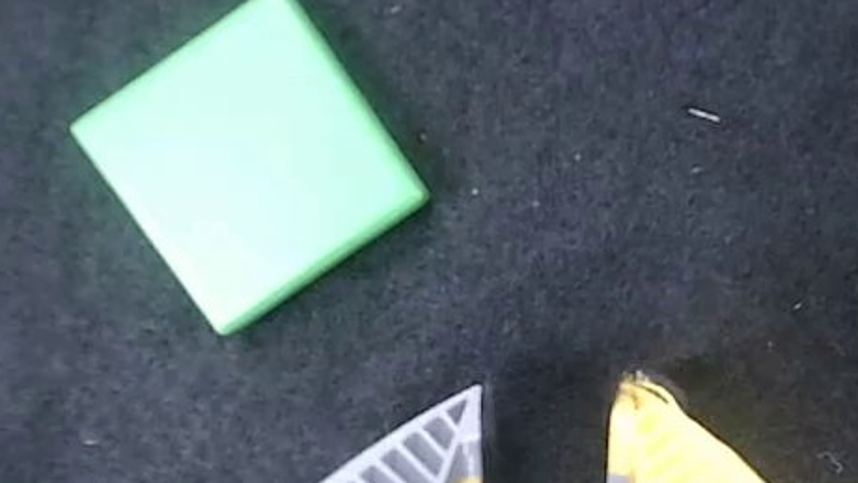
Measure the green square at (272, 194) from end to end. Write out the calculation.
Actual size ≈ 3.5 cm
Opposite edges: (174, 52), (326, 271)
Size in the image = sqrt((326 - 174)^2 + (271 - 52)^2) = 267 px
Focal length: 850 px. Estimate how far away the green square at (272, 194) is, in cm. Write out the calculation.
Depth = focal length * actual size / size in the image = 850 * 3.5 / 267 = 11.1 cm
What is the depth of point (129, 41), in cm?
12.4
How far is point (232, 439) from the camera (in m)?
0.13
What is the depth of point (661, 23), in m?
0.12
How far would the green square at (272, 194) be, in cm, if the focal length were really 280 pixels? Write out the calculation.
Depth = focal length * actual size / size in the image = 280 * 3.5 / 267 = 3.7 cm
